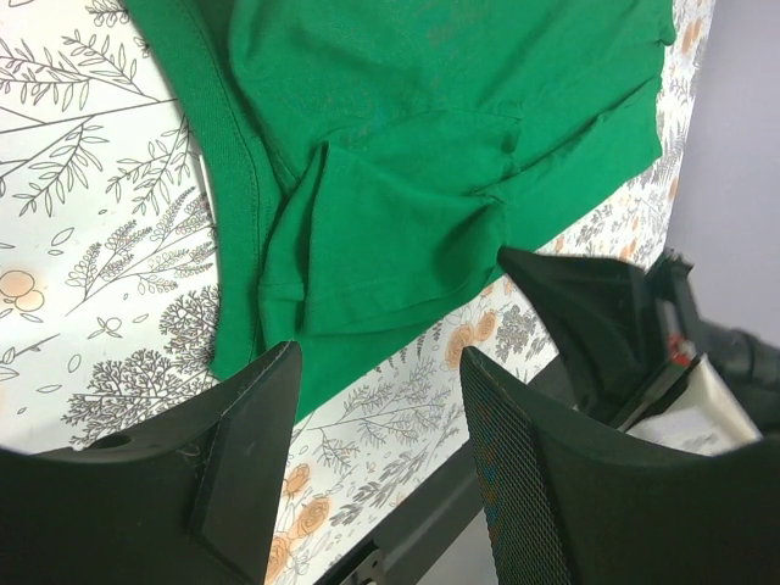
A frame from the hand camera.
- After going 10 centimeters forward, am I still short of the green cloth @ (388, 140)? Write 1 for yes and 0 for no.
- 1
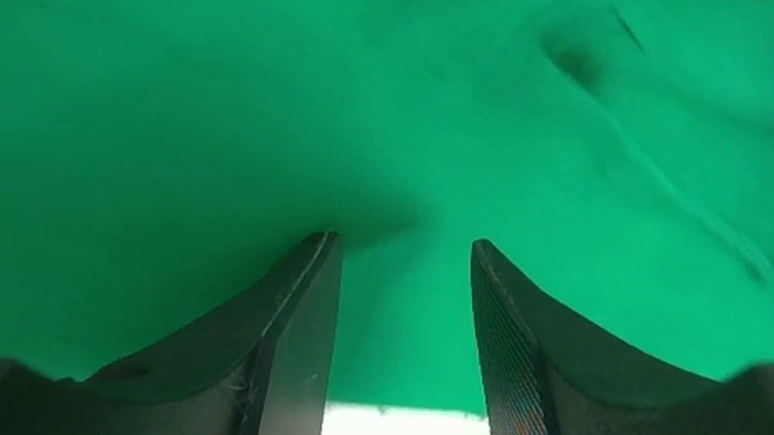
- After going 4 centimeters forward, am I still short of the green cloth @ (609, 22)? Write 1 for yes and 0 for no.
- 1
